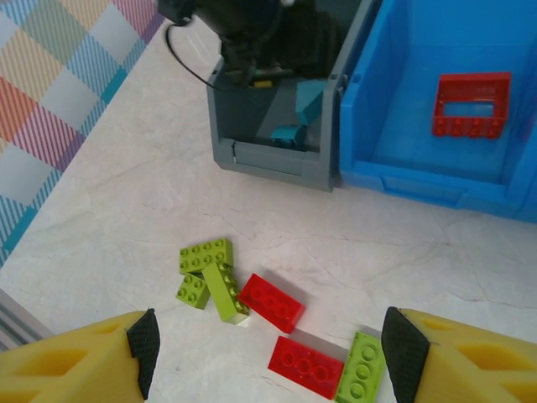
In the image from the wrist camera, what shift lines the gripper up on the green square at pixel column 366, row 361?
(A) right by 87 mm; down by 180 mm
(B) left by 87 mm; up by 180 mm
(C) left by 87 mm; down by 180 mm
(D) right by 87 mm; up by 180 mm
A
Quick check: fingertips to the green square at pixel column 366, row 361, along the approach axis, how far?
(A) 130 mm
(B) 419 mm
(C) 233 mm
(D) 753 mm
A
